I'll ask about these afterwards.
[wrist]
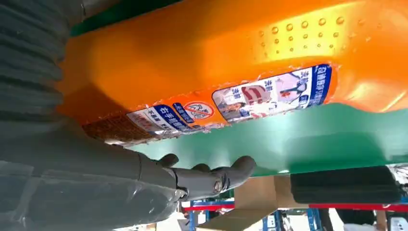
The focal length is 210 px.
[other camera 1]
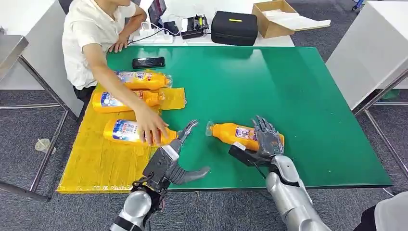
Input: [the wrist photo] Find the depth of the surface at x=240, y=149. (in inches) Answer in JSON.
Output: {"value_in": 16.3}
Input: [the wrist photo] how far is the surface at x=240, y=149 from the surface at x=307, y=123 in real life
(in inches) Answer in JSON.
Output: {"value_in": 6.0}
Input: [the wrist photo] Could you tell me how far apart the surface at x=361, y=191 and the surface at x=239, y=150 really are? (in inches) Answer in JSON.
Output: {"value_in": 15.4}
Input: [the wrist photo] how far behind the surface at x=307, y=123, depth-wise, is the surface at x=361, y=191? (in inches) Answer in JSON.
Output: {"value_in": 10.0}
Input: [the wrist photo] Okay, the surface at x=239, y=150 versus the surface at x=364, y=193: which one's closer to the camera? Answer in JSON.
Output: {"value": "surface at x=239, y=150"}
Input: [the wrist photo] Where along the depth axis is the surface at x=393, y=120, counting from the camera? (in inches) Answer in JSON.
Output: {"value_in": 10.9}
